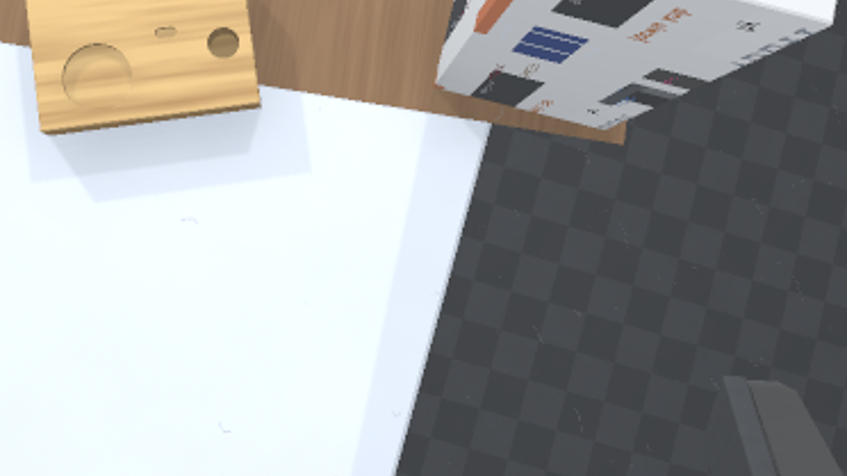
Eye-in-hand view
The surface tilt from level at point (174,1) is 0 deg.
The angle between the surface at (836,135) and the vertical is 90 deg.
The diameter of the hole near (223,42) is 0.6 inches.
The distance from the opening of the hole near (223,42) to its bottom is 0.5 inches.
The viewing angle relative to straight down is 7 deg.
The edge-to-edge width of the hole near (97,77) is 1.2 inches.
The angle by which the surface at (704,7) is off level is 90 deg.
